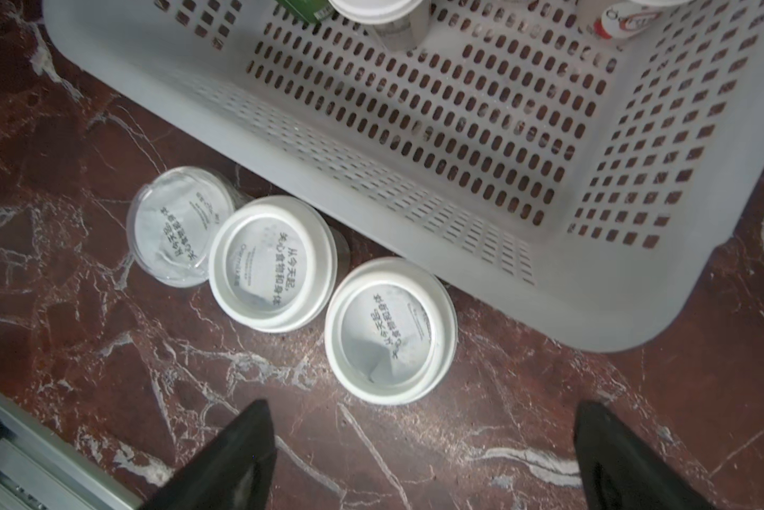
**Question:** Determine whether the gripper is lined up with the yogurt cup seen at column 393, row 319 to a tolerance of 0.03 m.
**Answer:** no

**Question:** Determine whether the gripper is lined up with the basket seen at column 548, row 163 to a tolerance of 0.05 m.
**Answer:** no

**Question:** In gripper-forward terms, how far away is the yogurt cup seen at column 393, row 319 from the tips, in meters? No need to be exact. Reply in plain English.
**Answer:** About 0.09 m along the axis.

